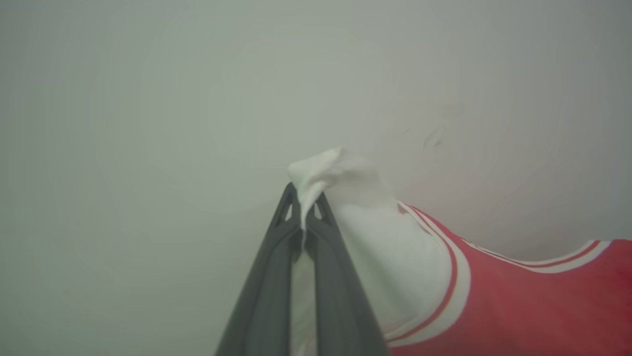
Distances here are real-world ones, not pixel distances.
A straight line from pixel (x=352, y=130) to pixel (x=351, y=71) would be 2 inches long.
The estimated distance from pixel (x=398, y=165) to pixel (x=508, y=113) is 5 inches.
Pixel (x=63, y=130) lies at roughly 9 inches from the camera.
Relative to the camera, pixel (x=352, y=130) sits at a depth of 9 inches.
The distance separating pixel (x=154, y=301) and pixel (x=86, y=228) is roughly 4 inches.
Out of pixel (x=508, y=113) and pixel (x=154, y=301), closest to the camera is pixel (x=508, y=113).
